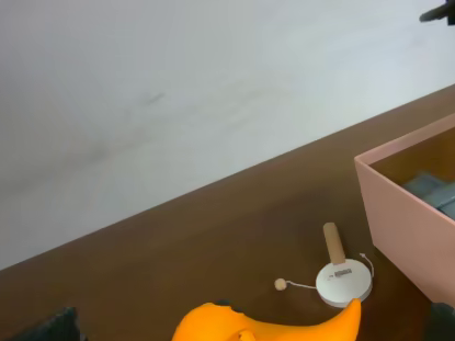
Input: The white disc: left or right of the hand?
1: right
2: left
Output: 1: right
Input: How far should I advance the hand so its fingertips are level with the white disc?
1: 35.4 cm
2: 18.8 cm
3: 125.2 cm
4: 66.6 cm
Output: 2: 18.8 cm
